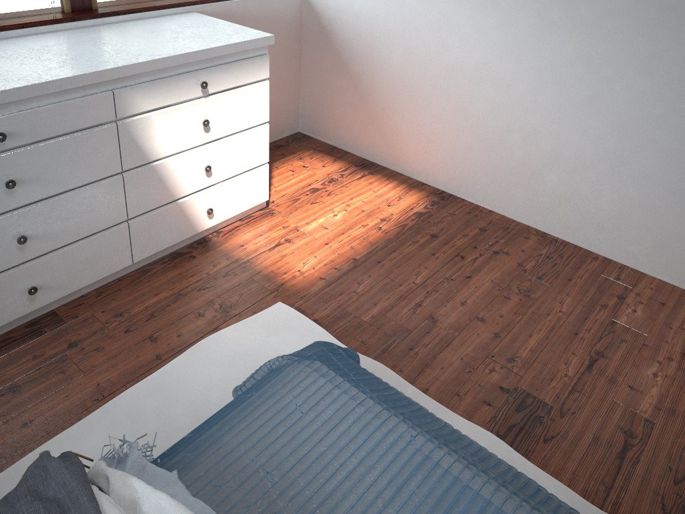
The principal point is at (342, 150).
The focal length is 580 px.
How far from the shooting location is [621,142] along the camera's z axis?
2513 mm

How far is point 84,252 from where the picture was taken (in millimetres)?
2173

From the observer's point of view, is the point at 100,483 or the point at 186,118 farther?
the point at 186,118

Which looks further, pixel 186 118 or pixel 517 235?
pixel 517 235

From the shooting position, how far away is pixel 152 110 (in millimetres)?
2229

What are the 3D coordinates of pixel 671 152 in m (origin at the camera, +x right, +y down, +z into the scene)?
(1.35, 0.01, 2.39)

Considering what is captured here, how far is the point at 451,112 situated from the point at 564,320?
46.4 inches

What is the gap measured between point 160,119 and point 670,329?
214 cm

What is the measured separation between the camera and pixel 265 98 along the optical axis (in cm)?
265

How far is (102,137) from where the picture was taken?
81.9 inches

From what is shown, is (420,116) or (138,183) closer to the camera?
(138,183)

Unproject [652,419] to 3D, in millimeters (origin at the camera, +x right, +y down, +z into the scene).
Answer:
(999, 864, 1881)

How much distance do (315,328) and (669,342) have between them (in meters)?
1.34

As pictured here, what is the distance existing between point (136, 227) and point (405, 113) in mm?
1560

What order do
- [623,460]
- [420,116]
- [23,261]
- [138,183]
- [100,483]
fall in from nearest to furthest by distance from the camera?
[100,483], [623,460], [23,261], [138,183], [420,116]

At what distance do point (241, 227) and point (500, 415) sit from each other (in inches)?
55.6

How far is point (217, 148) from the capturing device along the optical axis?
99.3 inches

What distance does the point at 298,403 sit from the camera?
1490 mm

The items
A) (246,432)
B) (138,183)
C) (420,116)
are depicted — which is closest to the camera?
(246,432)

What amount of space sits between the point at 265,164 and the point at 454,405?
4.59 feet

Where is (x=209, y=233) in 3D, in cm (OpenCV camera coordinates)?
(-62, 38, 269)

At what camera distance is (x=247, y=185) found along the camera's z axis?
2740 millimetres

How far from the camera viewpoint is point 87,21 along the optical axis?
2.51m
